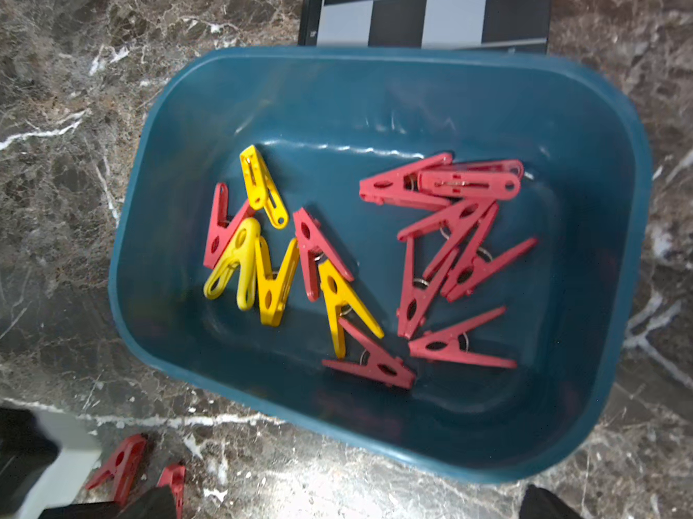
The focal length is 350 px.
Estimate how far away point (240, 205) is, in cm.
25.0
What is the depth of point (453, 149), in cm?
21.0
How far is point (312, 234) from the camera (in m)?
0.221
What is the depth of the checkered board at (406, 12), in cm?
20.1
